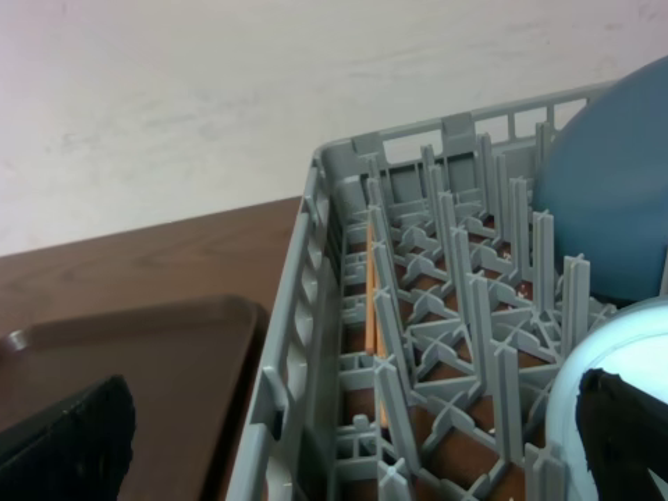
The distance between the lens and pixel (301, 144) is 23 inches.
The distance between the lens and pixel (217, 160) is 24 inches.
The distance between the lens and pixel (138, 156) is 24 inches.
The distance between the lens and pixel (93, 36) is 21 inches.
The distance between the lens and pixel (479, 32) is 20 inches.
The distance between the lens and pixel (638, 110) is 11 inches.
